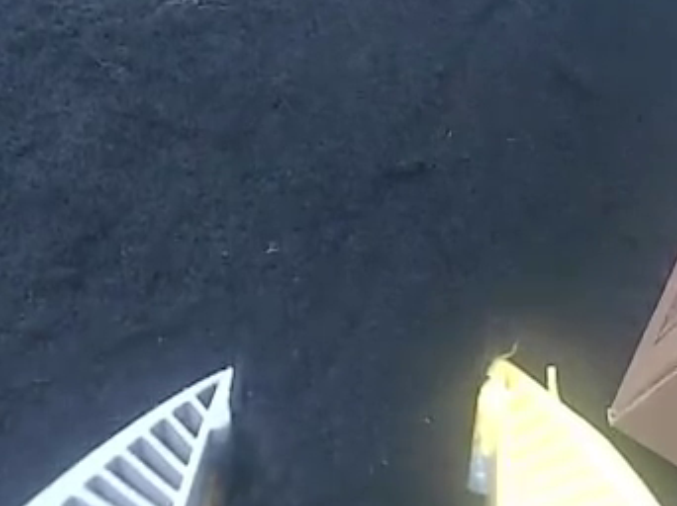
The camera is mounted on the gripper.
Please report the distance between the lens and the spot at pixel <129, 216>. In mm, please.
223 mm.
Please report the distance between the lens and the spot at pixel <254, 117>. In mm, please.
246 mm.
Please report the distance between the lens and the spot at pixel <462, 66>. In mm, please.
270 mm.
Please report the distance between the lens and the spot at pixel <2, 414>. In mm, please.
190 mm.
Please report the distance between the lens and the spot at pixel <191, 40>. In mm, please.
259 mm.
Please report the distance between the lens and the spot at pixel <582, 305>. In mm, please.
230 mm.
